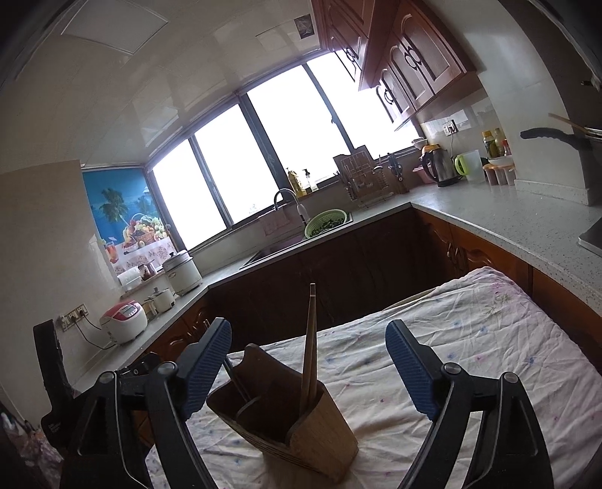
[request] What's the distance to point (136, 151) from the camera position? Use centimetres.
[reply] It's roughly 172 centimetres from the lens.
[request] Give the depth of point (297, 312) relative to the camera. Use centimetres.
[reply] Its depth is about 150 centimetres.
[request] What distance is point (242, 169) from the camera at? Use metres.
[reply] It's roughly 2.02 metres from the lens.
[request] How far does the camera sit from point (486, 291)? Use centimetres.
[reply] Roughly 35 centimetres from the viewpoint.
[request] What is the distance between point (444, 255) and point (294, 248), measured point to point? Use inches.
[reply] Estimated: 33 inches.
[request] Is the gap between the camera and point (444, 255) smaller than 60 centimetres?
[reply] no
